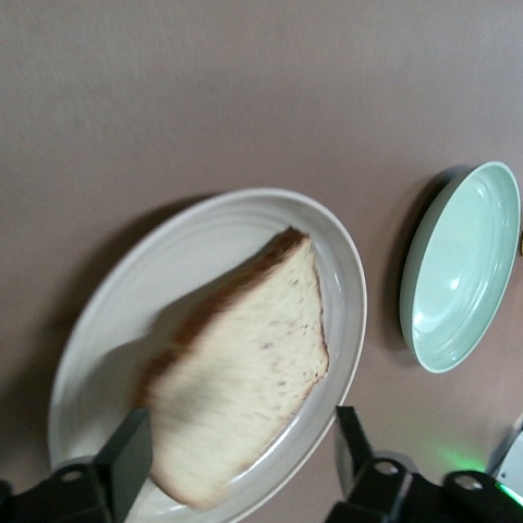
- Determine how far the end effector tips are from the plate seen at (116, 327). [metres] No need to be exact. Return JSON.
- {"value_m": 0.07}
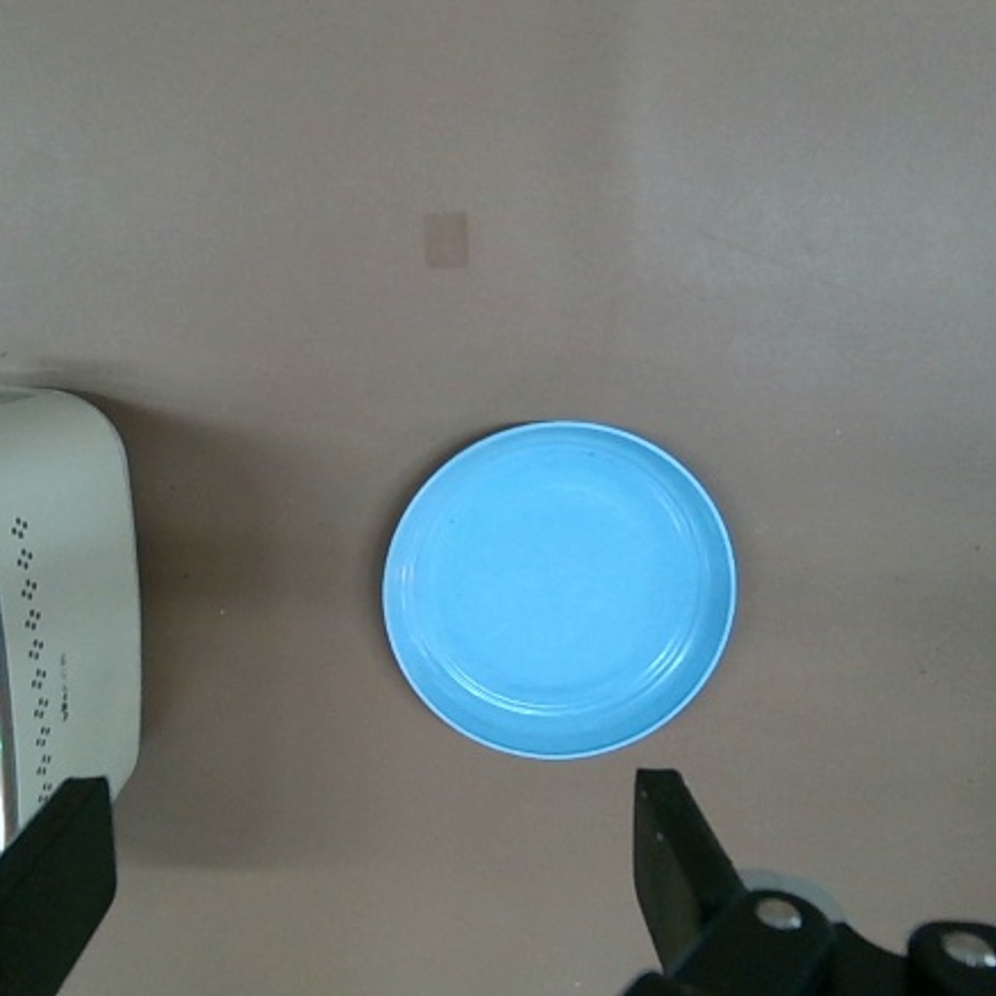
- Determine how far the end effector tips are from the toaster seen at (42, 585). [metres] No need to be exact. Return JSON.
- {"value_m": 0.26}
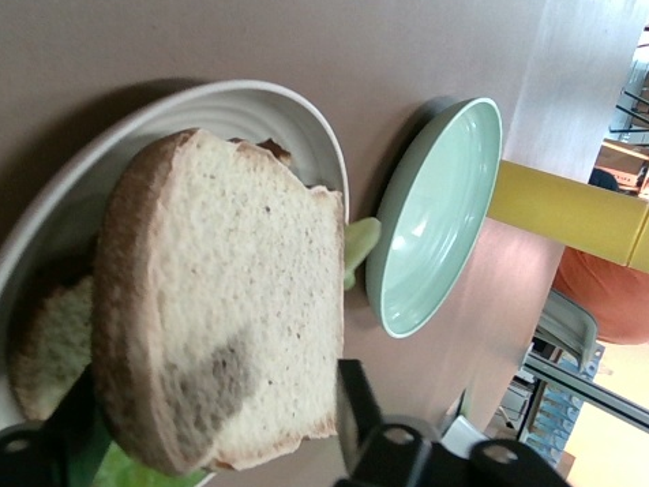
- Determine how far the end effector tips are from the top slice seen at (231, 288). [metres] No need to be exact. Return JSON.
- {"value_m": 0.03}
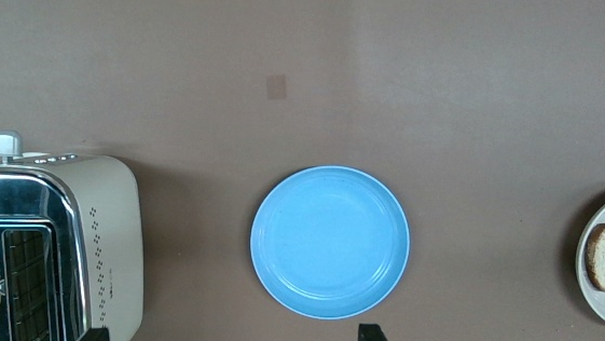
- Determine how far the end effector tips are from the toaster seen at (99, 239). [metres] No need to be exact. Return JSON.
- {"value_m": 0.28}
